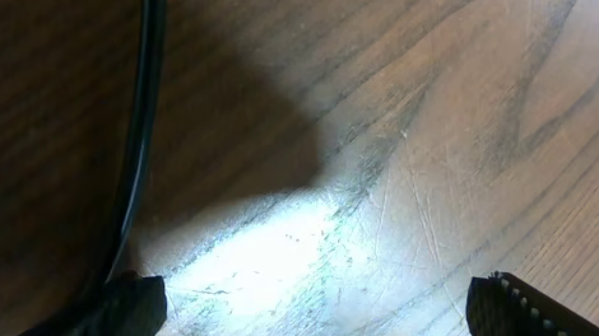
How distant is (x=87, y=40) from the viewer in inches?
3.41

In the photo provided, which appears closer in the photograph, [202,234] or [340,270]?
[202,234]

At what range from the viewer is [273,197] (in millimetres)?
115

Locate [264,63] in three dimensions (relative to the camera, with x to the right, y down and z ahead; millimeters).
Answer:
(-9, -26, 104)

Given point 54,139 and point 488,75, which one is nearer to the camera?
point 54,139

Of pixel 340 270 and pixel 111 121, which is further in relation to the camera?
pixel 340 270

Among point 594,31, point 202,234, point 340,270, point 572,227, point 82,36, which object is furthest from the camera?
point 572,227

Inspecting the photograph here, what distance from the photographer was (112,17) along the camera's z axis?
87 mm

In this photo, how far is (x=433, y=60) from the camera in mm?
125

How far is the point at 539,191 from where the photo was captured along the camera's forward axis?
6.50 inches

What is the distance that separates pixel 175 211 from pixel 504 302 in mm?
78

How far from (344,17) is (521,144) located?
3.54 inches

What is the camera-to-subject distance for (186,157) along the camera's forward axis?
10.2 cm

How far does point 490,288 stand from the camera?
94 mm

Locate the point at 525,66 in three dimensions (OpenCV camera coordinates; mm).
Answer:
(81, -36, 142)

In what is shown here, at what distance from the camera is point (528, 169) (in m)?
0.158

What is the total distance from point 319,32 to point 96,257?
0.255 feet

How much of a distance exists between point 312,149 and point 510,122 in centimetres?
8.0

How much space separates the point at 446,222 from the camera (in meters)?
0.147

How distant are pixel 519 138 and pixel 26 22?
0.505 feet

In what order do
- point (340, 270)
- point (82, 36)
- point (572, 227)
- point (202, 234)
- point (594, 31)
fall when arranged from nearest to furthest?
point (82, 36), point (202, 234), point (340, 270), point (594, 31), point (572, 227)

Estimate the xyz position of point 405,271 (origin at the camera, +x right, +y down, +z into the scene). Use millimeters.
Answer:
(37, 36, 145)

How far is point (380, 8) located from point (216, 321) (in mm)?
99
